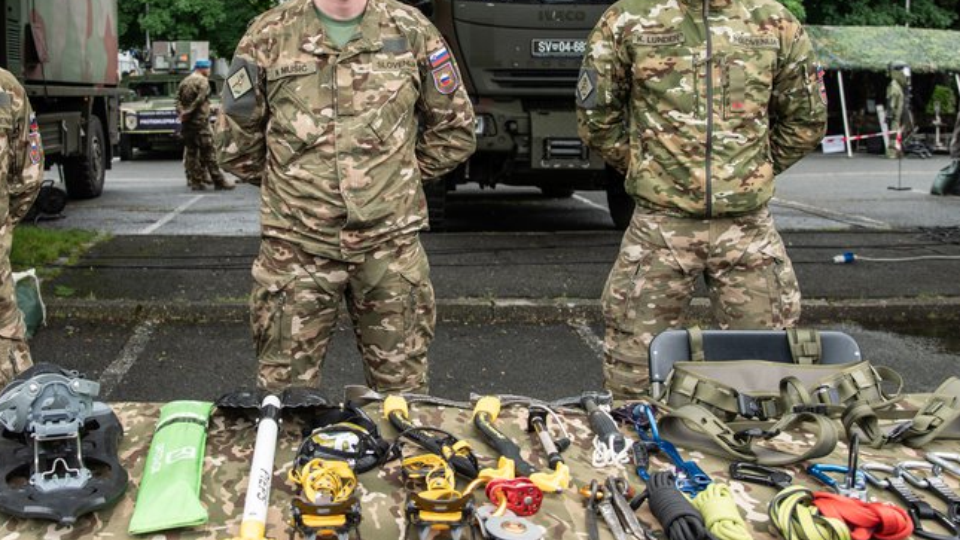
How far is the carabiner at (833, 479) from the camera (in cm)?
181.6
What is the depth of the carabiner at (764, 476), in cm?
184.6
